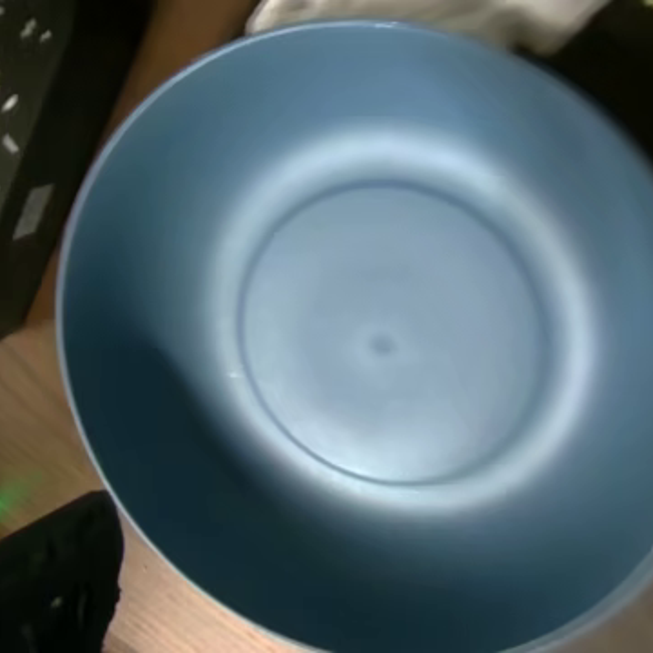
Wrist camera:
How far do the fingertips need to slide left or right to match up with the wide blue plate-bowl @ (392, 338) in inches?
right: 0.1 in
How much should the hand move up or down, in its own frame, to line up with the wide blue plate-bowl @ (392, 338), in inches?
down: 1.0 in
